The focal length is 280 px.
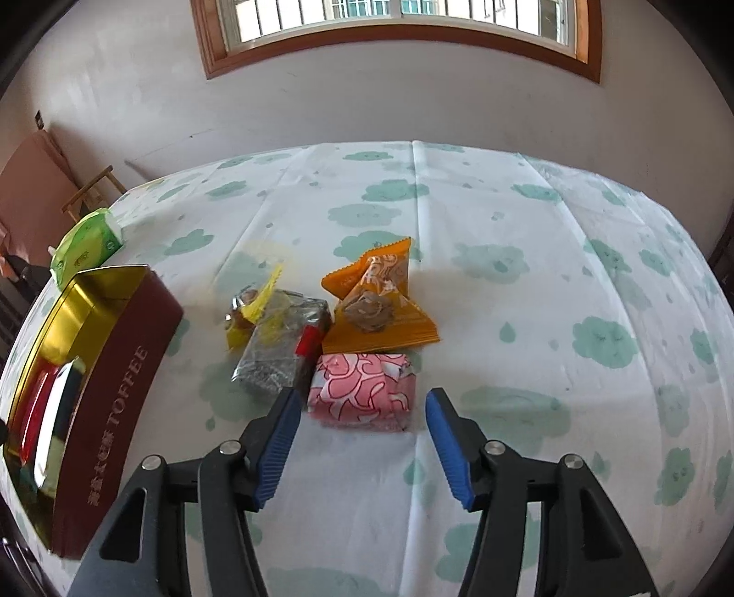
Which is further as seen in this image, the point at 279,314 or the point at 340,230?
the point at 340,230

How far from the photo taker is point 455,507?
0.106 meters

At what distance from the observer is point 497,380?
14.4 cm

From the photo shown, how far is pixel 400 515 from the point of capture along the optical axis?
4.23 inches

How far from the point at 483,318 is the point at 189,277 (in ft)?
0.805

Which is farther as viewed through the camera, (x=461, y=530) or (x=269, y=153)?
(x=269, y=153)

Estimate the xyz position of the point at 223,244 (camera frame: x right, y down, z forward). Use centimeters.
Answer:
(-13.7, -7.2, 24.8)

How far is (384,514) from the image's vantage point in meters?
0.109

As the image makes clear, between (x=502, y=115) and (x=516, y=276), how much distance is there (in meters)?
0.962

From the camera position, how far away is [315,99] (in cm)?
80.8

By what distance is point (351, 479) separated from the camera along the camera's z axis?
0.396 ft

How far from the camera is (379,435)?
0.134 metres

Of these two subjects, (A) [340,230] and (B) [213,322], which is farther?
(A) [340,230]

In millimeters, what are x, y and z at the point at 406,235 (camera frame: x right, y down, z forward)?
(37, -68, 226)

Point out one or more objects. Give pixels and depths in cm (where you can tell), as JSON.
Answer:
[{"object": "yellow packet", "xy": [250, 312], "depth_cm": 13.6}, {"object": "orange triangular packet", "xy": [381, 303], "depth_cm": 15.3}, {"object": "clear-wrapped dark bar", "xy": [275, 349]}, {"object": "pink packet", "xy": [363, 391], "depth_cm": 12.3}, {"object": "tin", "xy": [115, 368]}]

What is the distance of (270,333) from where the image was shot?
0.144 m

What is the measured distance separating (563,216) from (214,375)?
35.7 cm

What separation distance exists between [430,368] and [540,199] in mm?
257
